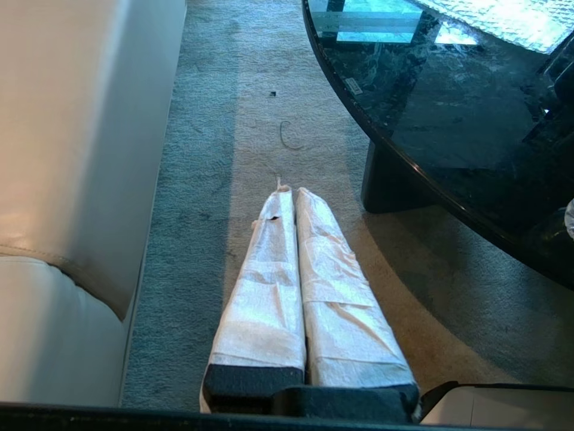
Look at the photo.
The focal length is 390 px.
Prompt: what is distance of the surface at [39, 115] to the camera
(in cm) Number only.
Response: 40.7

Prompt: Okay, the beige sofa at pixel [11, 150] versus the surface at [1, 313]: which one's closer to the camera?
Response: surface at [1, 313]

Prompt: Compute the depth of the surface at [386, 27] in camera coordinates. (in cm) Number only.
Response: 50.2

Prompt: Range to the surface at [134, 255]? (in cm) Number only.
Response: 53.9

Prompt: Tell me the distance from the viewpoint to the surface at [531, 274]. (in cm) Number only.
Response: 83.0

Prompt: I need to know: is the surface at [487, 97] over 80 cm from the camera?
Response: no

